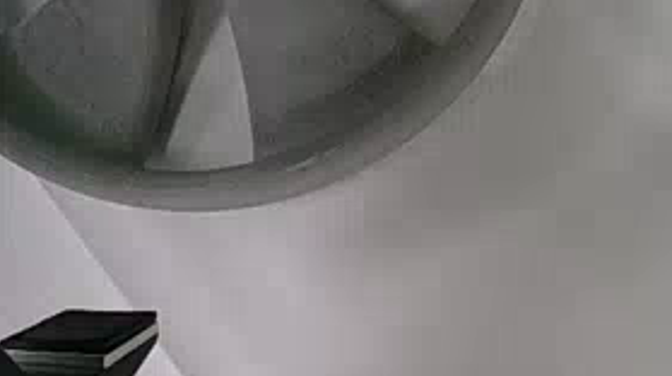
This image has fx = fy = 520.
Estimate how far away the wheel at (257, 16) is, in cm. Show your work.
True span ≈ 21.1 cm
Endpoints: (32, 16), (514, 16)
Apparent span = 514 - 32 = 482 px
Distance from the camera = focal length · true span / apparent span = 520 · 21.1 / 482 = 22.8 cm
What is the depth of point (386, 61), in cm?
22.0
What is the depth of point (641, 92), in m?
0.227
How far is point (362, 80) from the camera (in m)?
0.218
